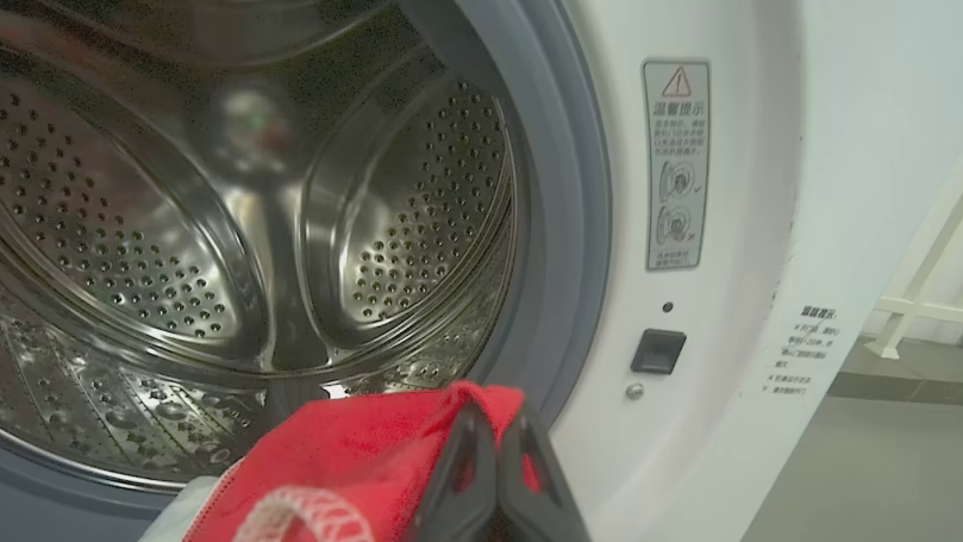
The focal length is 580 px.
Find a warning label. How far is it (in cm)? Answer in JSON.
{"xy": [677, 81], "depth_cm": 20.6}
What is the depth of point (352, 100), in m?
0.49
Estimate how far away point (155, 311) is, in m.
0.53
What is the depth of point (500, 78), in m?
0.20
